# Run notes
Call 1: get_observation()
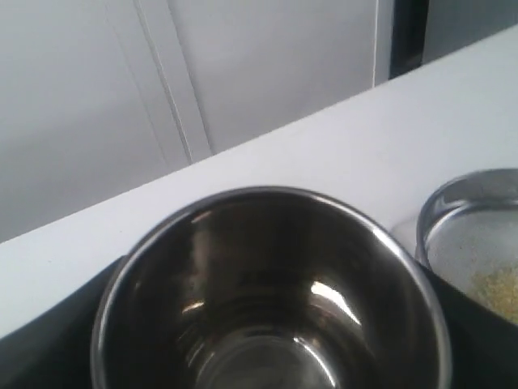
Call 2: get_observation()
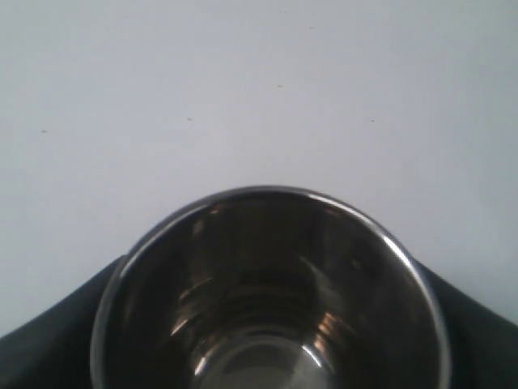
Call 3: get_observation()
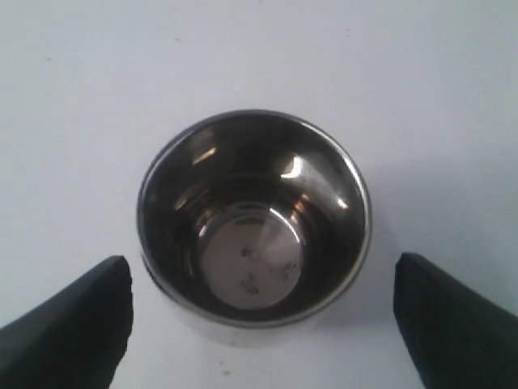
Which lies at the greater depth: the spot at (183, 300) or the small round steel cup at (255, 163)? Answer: small round steel cup at (255, 163)
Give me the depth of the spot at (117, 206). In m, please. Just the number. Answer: 0.195
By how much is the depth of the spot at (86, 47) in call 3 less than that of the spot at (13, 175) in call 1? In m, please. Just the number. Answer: 0.639
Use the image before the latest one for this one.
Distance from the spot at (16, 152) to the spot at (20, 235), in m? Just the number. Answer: 0.050
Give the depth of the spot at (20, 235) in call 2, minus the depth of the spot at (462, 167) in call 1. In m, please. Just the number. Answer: -0.295
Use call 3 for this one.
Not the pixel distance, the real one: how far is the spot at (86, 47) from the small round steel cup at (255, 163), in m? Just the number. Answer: 0.147
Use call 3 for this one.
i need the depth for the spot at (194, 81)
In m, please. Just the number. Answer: 0.227
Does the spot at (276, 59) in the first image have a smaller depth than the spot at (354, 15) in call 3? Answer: no
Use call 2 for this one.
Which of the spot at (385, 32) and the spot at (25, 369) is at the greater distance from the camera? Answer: spot at (385, 32)
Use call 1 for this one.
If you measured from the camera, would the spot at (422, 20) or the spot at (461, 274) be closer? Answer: spot at (461, 274)
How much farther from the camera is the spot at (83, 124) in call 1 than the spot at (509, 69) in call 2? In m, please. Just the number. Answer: 0.624
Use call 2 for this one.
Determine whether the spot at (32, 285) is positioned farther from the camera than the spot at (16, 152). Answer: no
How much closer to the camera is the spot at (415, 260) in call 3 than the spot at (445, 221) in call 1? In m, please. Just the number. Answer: 0.291
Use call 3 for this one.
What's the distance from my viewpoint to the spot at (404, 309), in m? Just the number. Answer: 0.112
